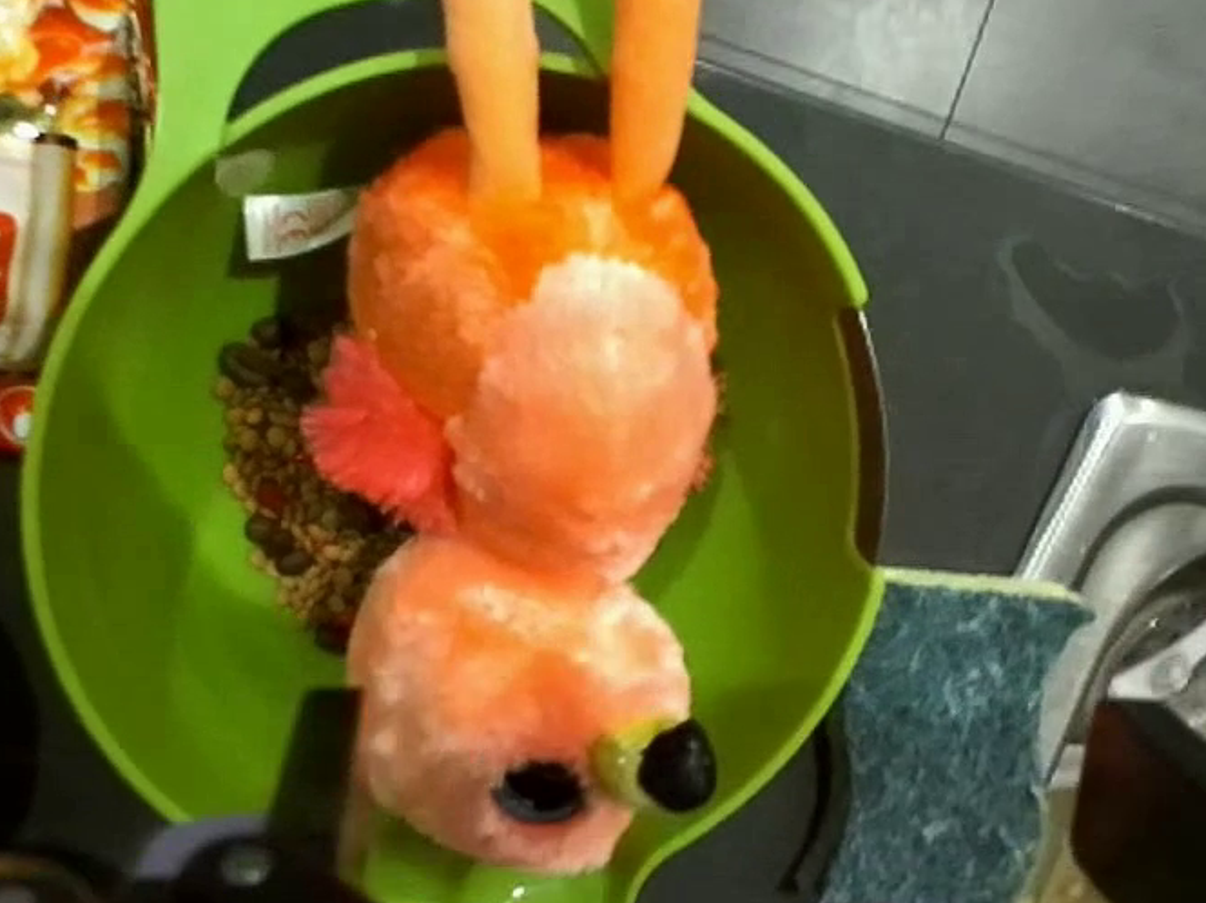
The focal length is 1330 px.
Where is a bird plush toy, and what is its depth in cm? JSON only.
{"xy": [521, 388], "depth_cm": 25.0}
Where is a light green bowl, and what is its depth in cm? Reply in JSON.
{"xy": [189, 664], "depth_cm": 33.2}
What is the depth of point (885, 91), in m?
1.29
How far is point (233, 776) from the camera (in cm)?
32.4
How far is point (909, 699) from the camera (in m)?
0.40
